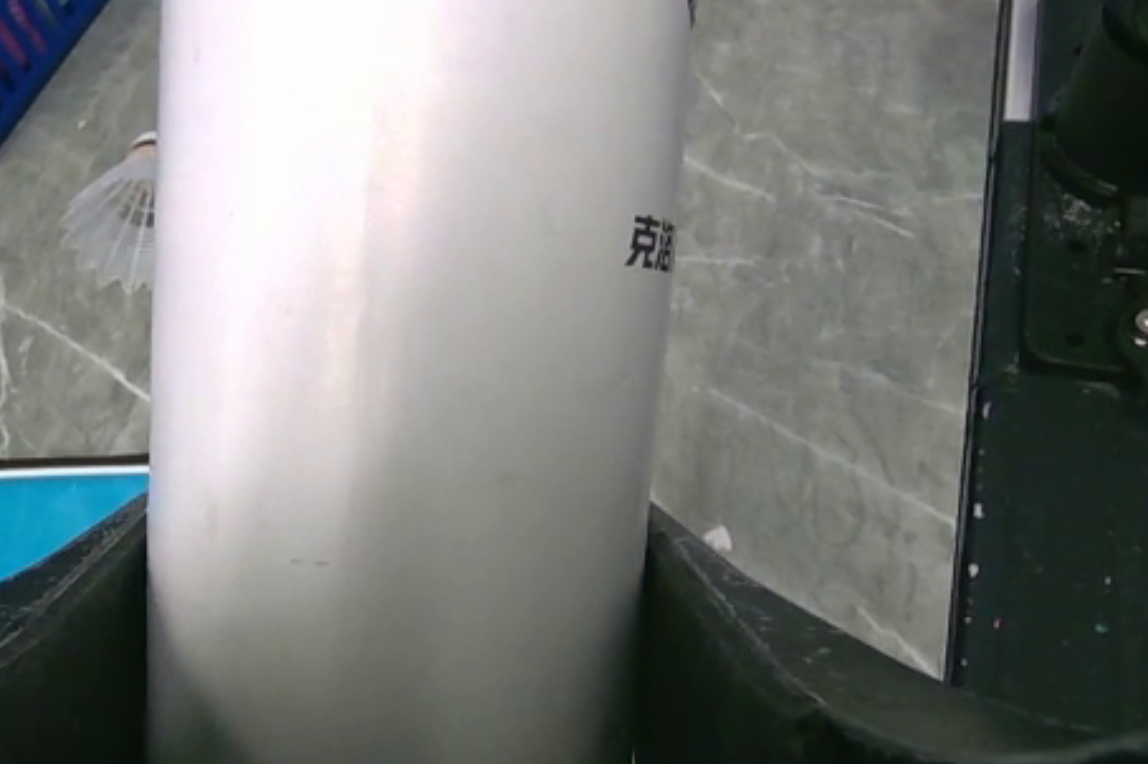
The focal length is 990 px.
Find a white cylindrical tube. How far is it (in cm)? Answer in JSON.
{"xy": [428, 8], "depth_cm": 9.0}
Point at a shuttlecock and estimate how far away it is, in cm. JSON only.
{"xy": [107, 223], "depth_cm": 47.7}
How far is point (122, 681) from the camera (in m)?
0.11
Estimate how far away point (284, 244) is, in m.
0.09
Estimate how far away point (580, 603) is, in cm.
10.3
